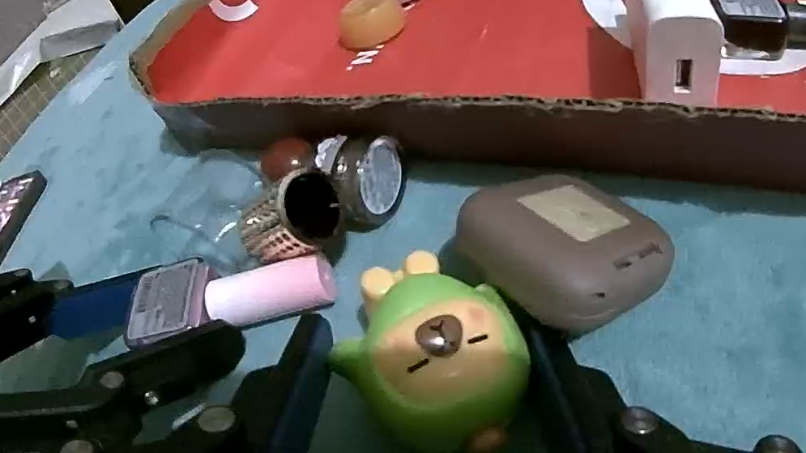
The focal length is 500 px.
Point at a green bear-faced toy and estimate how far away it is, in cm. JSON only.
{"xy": [445, 372], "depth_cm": 9.6}
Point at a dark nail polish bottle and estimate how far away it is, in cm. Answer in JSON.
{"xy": [777, 23], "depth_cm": 15.2}
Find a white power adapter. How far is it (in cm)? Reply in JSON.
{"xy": [671, 19], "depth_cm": 12.7}
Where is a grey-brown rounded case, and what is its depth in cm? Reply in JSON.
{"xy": [566, 250], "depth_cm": 10.2}
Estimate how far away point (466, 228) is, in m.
0.117
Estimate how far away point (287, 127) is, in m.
0.188
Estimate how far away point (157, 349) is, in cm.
12.5
